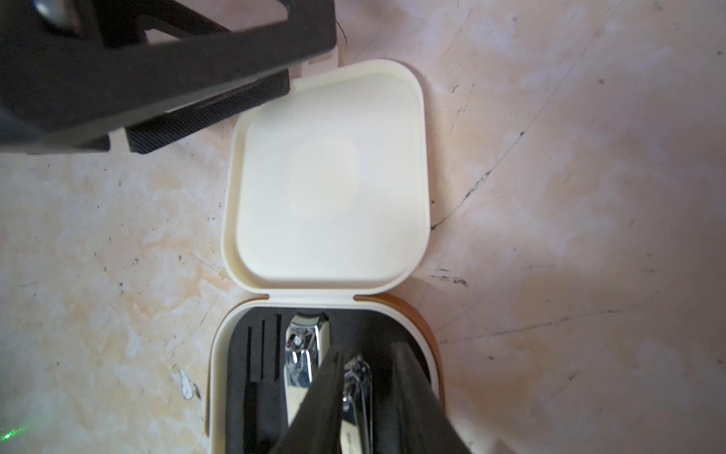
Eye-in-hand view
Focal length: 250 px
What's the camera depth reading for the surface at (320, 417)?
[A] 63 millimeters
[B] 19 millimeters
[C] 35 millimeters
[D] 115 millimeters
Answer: [A]
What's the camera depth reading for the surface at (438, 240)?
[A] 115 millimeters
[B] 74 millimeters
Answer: [A]
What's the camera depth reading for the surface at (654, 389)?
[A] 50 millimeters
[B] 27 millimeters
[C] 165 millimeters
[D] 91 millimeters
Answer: [D]
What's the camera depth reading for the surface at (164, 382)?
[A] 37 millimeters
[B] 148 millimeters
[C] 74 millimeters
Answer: [B]
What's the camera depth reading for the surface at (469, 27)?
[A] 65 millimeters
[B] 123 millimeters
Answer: [B]
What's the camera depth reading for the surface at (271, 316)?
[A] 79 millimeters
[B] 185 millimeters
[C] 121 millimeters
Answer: [C]
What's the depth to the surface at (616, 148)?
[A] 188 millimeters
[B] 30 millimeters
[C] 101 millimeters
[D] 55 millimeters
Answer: [C]
